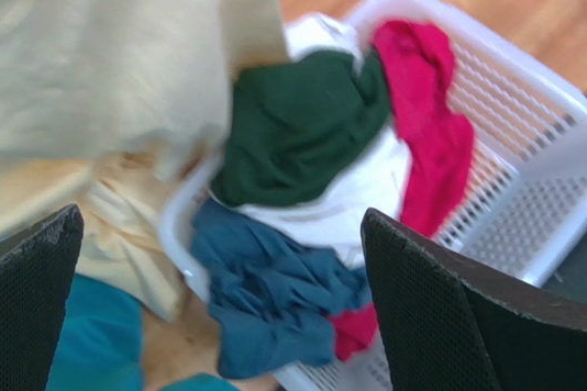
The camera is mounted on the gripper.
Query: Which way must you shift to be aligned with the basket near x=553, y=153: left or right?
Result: right
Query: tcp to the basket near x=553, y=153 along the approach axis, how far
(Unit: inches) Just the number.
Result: 8.3
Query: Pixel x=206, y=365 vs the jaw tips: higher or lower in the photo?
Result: lower
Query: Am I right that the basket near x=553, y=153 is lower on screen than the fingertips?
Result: no
